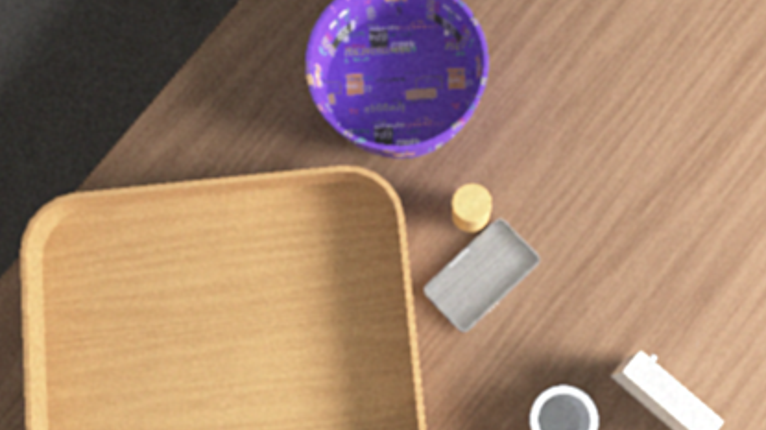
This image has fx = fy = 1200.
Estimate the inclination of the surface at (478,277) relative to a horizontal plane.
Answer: 0°
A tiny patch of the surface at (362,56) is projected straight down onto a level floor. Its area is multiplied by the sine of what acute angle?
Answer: 90°
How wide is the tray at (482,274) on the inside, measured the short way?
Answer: 5 cm
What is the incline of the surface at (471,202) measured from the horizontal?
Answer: 0°
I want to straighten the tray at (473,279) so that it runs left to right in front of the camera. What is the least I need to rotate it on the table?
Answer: 43°
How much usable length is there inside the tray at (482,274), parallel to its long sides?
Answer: 9 cm
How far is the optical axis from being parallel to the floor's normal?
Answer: 11°
